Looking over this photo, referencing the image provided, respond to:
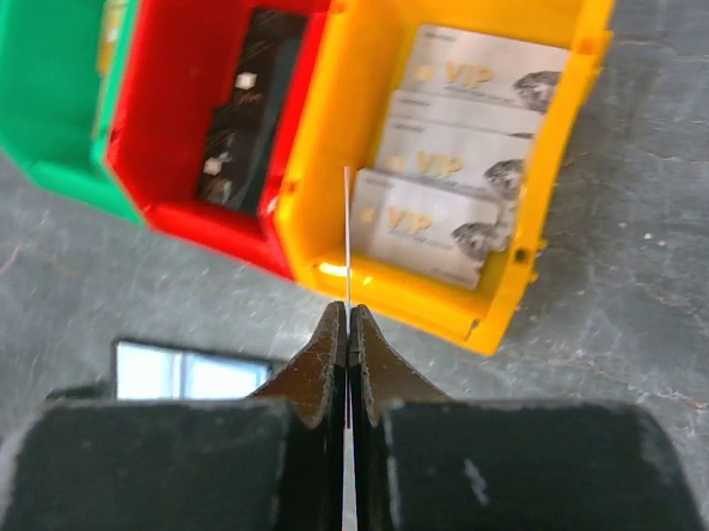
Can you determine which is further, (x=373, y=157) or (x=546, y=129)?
(x=373, y=157)

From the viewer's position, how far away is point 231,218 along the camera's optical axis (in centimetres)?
30.6

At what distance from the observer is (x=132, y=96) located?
10.43 inches

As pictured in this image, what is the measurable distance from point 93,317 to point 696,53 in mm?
446

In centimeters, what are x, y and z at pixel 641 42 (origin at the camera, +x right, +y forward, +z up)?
(15.2, 24.4, 11.8)

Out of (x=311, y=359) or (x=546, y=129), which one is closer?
(x=311, y=359)

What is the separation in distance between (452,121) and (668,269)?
0.458 ft

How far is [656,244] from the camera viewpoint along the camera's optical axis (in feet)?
0.804

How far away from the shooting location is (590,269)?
257 mm

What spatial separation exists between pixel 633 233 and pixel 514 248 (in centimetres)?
9.8

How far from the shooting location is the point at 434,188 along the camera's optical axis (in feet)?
0.884

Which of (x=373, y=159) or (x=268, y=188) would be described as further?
(x=373, y=159)

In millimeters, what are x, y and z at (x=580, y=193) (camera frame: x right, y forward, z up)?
(125, 257, 40)

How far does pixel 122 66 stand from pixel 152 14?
3.4 centimetres

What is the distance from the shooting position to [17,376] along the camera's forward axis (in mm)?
422

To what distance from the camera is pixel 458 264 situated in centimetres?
27.3

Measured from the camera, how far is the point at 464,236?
26.7 centimetres
